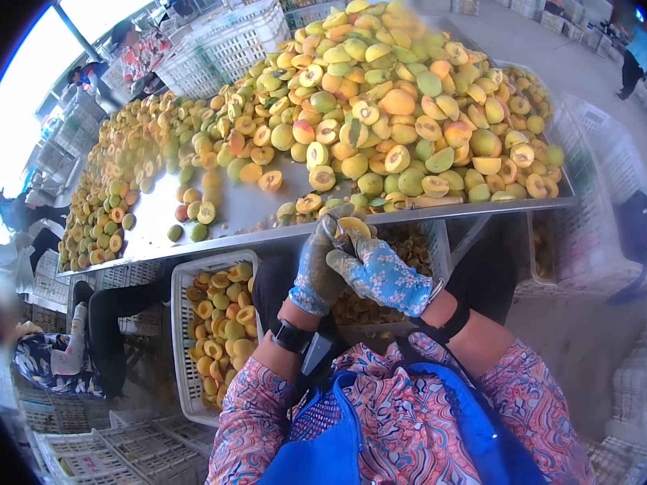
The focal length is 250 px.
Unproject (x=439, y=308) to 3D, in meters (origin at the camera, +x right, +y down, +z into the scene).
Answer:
(0.140, 0.080, 0.271)

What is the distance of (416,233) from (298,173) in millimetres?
463

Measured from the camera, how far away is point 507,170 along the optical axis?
1.409 feet

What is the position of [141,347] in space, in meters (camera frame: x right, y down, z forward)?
(-0.986, 0.537, 0.972)

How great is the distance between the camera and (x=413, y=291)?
0.917 ft

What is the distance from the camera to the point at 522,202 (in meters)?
0.386

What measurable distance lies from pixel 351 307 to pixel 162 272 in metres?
0.980

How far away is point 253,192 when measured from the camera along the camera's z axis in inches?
24.21

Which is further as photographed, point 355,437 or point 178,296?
point 178,296

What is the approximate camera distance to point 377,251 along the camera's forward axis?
0.957ft

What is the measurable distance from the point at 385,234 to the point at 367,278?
0.575 metres

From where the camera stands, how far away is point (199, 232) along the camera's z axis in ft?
1.982

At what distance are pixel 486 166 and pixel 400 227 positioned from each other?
0.429 metres

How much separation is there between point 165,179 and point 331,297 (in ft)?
2.597

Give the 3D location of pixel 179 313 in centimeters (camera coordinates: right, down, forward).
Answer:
(-49.3, 23.3, 71.6)

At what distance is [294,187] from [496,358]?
0.532 m

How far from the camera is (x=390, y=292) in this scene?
0.924 feet

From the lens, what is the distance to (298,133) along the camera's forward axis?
54.4cm

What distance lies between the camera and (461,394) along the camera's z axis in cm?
17.7
